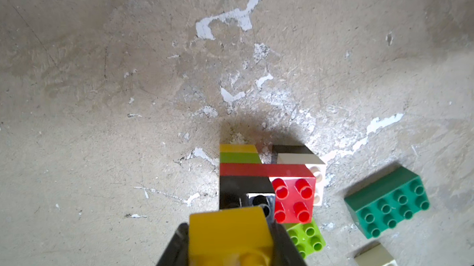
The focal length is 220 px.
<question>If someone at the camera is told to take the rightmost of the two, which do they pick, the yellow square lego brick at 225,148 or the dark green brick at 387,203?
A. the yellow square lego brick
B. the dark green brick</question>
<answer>B. the dark green brick</answer>
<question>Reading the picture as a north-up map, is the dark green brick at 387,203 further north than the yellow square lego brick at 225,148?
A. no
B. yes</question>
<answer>A. no</answer>
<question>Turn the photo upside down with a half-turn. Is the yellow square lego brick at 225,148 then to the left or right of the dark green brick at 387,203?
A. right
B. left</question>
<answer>A. right</answer>
